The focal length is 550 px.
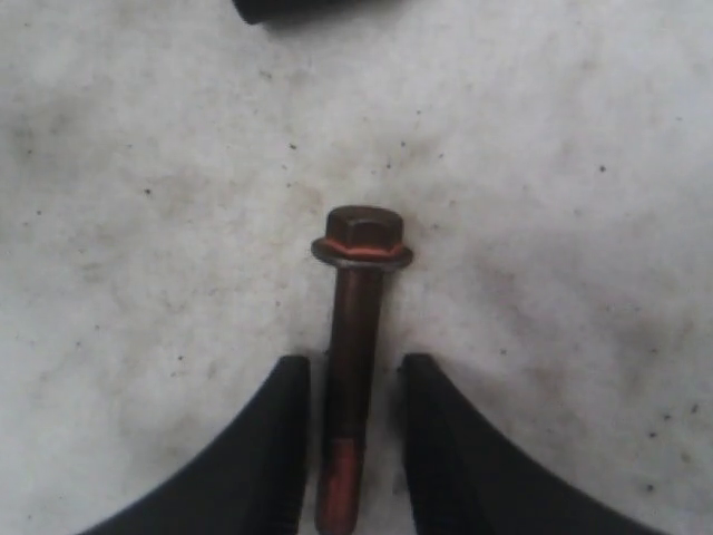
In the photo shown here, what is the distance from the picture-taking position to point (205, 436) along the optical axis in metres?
0.127

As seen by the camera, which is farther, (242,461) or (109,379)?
(109,379)

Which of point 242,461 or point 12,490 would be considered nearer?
point 242,461

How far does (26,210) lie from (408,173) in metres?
0.086

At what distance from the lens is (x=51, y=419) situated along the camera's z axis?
0.130 metres

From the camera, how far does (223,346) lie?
12.3 cm

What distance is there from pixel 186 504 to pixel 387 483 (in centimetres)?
6.9

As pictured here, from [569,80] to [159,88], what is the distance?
0.275 feet

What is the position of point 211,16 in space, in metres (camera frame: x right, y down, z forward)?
(-0.030, -0.046, 0.113)

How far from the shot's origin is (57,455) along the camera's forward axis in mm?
132

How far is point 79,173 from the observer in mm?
121

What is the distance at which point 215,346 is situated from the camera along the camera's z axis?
12.3 centimetres

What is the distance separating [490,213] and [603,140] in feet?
0.084

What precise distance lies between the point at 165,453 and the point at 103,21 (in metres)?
0.097

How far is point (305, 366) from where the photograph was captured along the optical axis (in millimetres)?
109

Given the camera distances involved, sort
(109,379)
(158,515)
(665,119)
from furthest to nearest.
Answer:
(109,379)
(665,119)
(158,515)

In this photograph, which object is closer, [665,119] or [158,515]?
[158,515]

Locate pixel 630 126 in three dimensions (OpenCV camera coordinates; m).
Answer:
(0.053, -0.022, 0.107)

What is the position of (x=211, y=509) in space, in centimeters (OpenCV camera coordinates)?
(-1.7, 3.1, 6.4)

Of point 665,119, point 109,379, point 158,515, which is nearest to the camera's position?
point 158,515

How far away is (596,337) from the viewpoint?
0.373ft

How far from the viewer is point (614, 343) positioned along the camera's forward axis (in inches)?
4.47

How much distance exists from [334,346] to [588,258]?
0.180 ft
